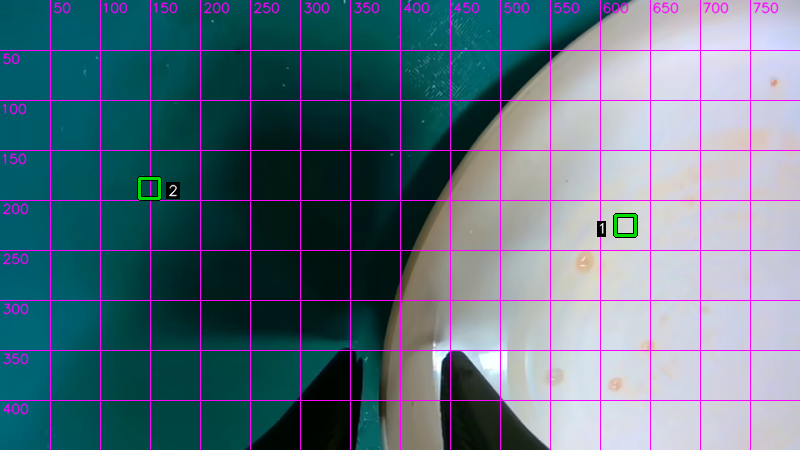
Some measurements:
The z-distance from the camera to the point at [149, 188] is 9 cm.
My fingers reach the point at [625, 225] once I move 6 cm right, 2 cm up and 3 cm forward.
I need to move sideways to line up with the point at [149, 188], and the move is 6 cm left.
